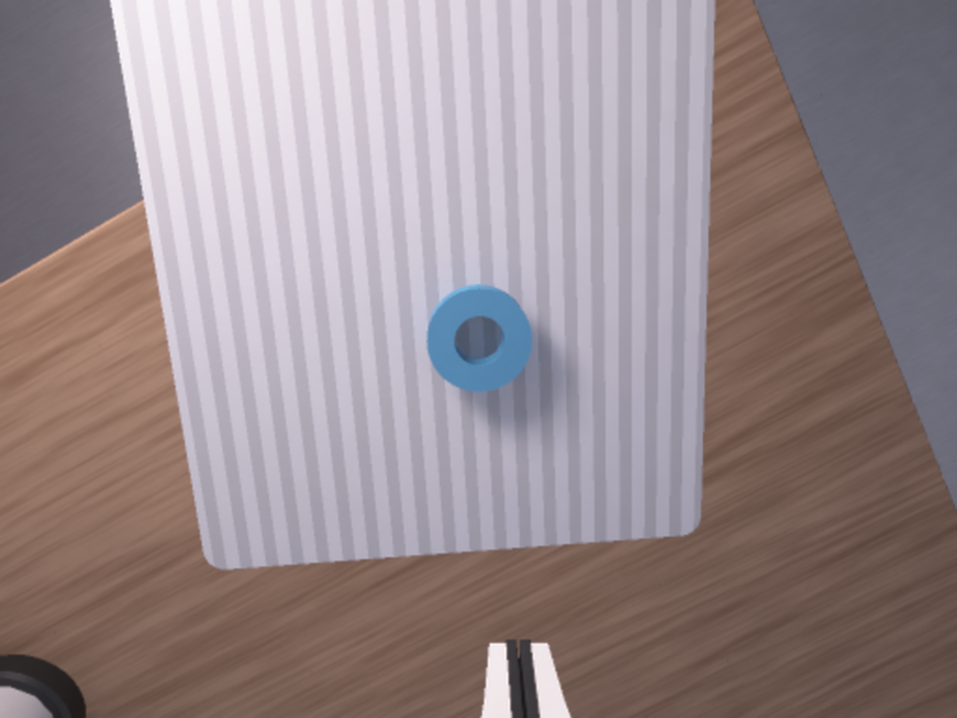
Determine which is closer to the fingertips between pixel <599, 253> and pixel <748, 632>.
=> Pixel <599, 253> sits closer.
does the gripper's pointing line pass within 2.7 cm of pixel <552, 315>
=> no
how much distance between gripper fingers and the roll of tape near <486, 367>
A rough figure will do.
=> The roll of tape is 29 cm away.
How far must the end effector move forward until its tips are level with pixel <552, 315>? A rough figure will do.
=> Something like 31 cm.
